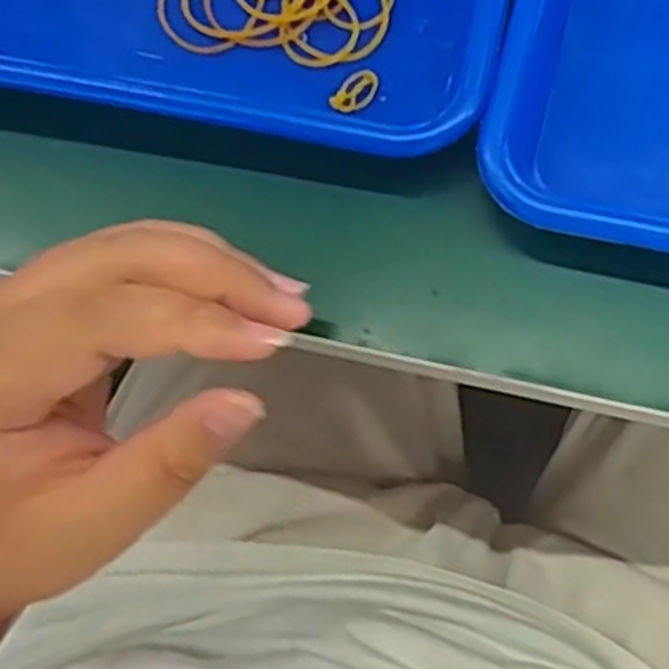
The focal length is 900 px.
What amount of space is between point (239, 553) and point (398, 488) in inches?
3.90

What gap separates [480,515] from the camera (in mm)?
538

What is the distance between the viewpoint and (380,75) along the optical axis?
0.342 metres

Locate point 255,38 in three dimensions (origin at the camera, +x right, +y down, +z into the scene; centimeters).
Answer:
(-3.0, -11.7, 35.6)

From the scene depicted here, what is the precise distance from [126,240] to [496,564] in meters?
0.324

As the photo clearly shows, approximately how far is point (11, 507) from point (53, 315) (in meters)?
0.058

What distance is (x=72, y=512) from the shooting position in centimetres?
27.6

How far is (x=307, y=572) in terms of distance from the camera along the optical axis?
48.0 centimetres

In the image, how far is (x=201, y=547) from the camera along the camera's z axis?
0.493 meters

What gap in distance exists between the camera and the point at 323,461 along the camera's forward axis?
55.9 cm

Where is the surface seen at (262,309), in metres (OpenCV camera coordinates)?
(-0.019, -0.008, 0.273)

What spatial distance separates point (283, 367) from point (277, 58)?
22.8cm

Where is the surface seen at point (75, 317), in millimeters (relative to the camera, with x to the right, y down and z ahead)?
(-65, -6, 252)

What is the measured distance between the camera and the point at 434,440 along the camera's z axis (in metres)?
0.584

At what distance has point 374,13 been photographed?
1.143 feet

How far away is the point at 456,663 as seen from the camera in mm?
417

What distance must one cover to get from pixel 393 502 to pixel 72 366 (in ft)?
1.004

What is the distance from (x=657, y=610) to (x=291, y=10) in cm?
33.3

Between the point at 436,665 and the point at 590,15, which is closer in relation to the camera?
the point at 590,15
